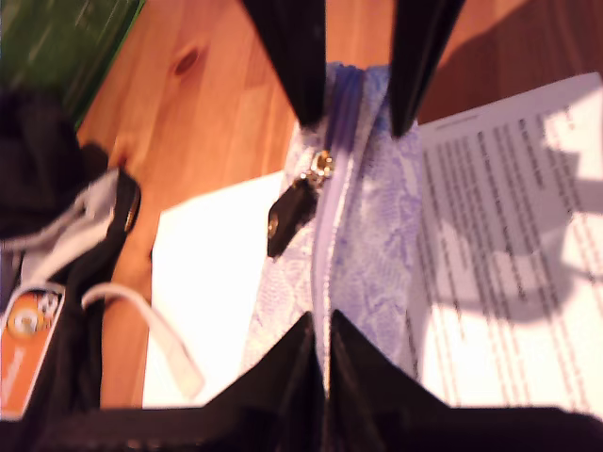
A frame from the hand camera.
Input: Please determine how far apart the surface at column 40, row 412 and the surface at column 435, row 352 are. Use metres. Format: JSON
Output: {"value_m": 0.28}
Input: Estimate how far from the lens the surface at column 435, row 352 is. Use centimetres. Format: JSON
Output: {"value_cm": 21}
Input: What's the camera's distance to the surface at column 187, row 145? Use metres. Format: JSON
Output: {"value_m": 0.35}
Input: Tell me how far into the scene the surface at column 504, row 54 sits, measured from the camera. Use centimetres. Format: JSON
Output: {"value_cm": 25}
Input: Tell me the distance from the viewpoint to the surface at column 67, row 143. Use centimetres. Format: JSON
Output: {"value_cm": 35}
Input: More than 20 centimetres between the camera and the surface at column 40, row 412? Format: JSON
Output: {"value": true}
